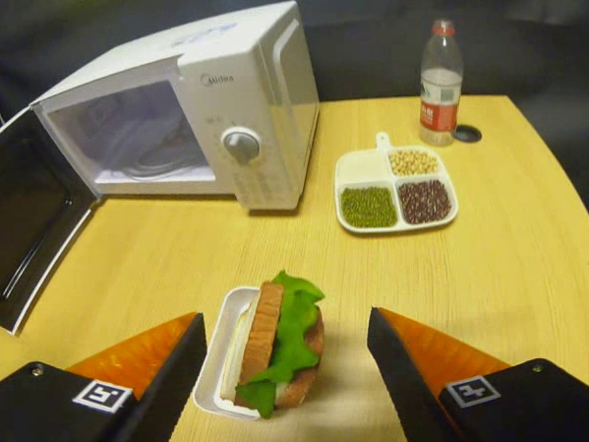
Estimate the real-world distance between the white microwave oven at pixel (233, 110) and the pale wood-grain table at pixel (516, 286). 0.374 m or so.
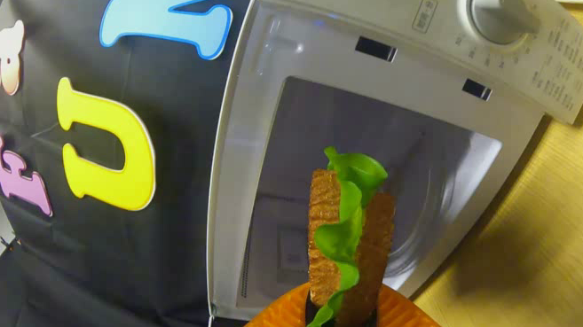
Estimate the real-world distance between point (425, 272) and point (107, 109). 0.627 m or so.
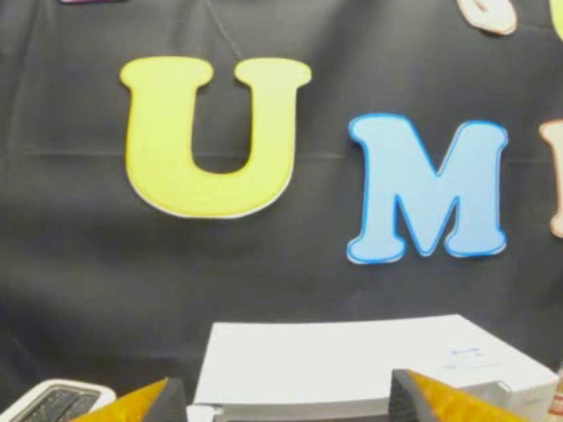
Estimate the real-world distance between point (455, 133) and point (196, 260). 0.593 m or so.
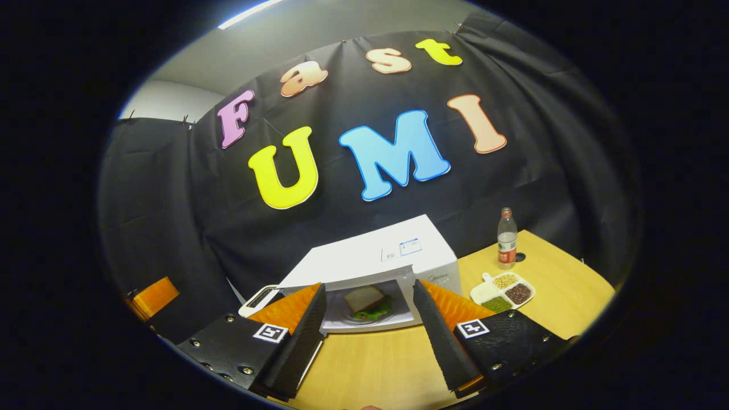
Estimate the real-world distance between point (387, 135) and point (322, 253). 0.502 m or so.
